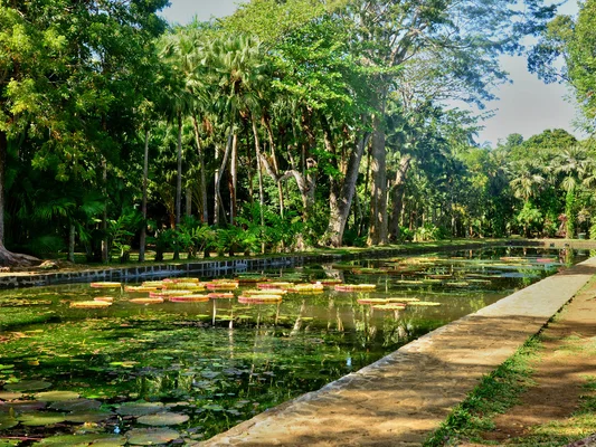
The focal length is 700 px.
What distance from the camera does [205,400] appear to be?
5586 millimetres

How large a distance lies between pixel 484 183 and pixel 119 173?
43.0 metres

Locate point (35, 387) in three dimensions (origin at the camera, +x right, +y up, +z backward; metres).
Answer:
(-2.18, -1.36, -5.73)

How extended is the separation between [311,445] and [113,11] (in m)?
16.4

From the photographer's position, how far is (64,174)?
15.6m

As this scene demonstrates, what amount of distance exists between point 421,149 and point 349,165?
38.2 feet

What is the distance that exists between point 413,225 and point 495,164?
16.6 meters

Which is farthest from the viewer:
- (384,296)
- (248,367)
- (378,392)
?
(384,296)

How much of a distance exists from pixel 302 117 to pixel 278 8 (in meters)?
6.19

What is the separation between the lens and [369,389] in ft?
18.2

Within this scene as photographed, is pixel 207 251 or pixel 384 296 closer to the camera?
pixel 384 296

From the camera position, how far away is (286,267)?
74.6 ft

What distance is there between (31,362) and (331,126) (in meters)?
29.6

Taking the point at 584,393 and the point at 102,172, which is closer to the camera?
the point at 584,393

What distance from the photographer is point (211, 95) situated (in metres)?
25.4

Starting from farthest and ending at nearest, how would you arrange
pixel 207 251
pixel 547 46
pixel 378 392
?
1. pixel 547 46
2. pixel 207 251
3. pixel 378 392

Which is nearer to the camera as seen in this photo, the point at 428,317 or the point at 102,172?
the point at 428,317

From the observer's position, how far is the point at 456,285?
55.8 ft

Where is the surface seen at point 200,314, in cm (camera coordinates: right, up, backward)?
(-152, -142, -1084)

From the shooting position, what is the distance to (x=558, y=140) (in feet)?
241

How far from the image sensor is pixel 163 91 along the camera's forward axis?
20.4m

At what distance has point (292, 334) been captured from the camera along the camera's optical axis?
9133mm

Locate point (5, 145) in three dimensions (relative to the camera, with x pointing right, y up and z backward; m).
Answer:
(-7.10, 1.88, -16.74)
